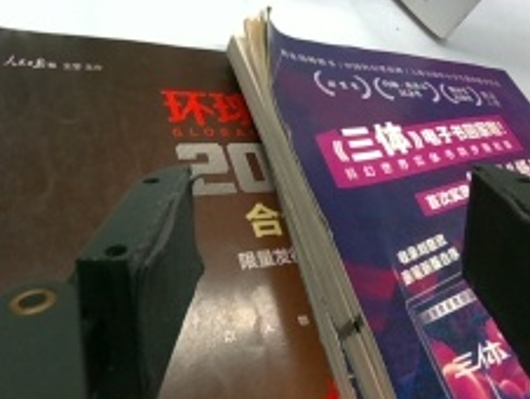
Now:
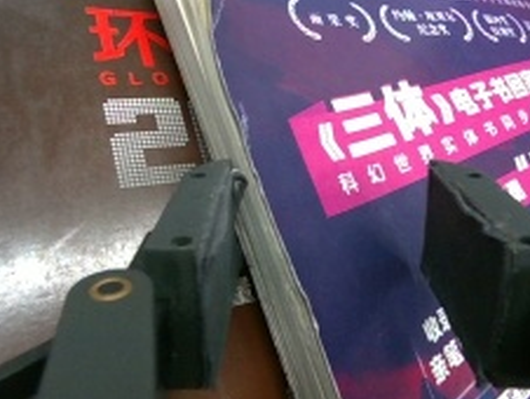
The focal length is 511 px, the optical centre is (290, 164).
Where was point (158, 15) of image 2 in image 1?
[205, 94]
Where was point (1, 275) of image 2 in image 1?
hidden
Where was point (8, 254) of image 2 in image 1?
hidden
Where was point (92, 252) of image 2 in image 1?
hidden
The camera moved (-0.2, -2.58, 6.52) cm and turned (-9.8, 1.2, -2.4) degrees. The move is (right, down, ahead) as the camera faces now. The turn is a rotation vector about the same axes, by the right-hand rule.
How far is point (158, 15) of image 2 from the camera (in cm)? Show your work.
In image 1: (205, 94)
Lens distortion: small
With the camera's turn undone = (205, 94) rotated by (9.8, -1.2, 2.4) degrees = (195, -2)
Disparity in x = 195 - 158 = 37 px
Pixels from centre = 195 - 290 = -95 px
Depth = (focal length × move right - pixels from centre × move ahead) / disparity = (511 × (-0.2) - (-95) × 6.52) / 37 = (-102.2 - (-619.4)) / 37 = 517.2 / 37 = 14.0 cm
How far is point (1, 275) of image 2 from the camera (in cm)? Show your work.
In image 1: hidden, so can't triangulate
Depth by eye ≈ 9.2 cm
